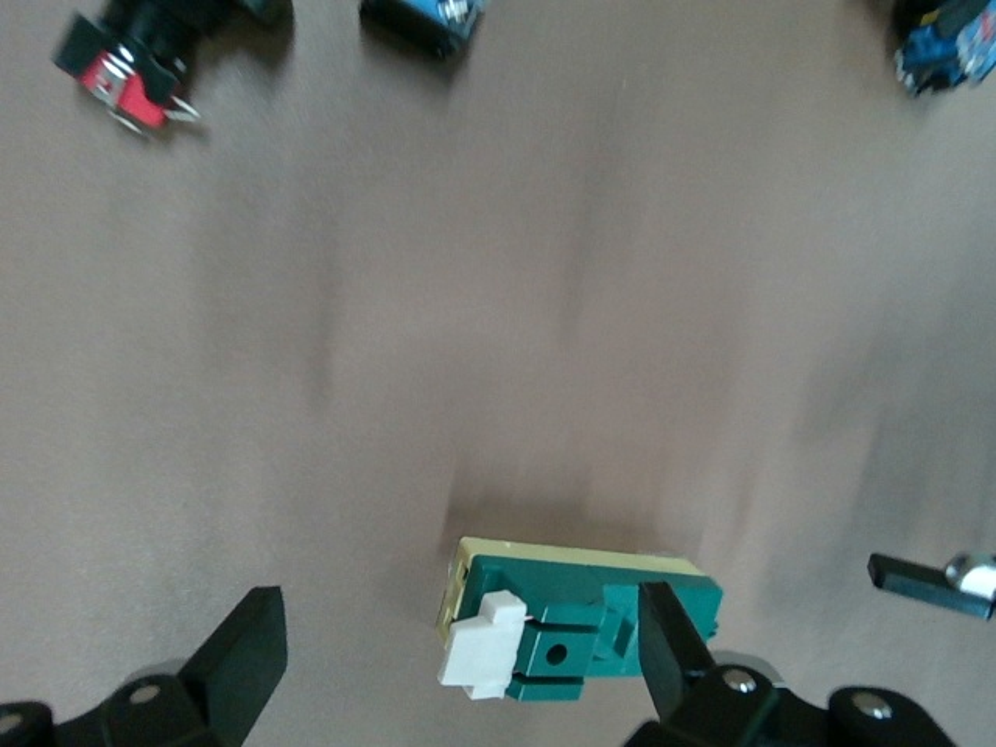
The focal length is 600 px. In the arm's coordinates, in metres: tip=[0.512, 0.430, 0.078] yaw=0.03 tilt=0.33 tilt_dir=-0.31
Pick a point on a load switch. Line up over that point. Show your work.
Load switch: at (582, 623)
Spot straight below the gripper: (408, 483)
Offset right in the image ~ 0.056 m
Offset up in the image ~ -0.048 m
Image right, in the arm's axes = (cos(yaw), sin(yaw)) = (cos(0.03), sin(0.03)) = (1.000, 0.030)
Image up, in the arm's axes = (-sin(yaw), cos(yaw)) = (-0.030, 1.000)
Move = offset right * image right + offset up * image up = 0.056 * (1.000, 0.030) + (-0.048) * (-0.030, 1.000) = (0.057, -0.046) m
Goal = tip + move = (0.512, 0.430) + (0.057, -0.046) = (0.569, 0.384) m
Length of the move = sqrt(0.057**2 + (-0.046)**2) = 0.073 m
Lined up before the move (within 0.02 m)? 0.073 >= 0.02, so no
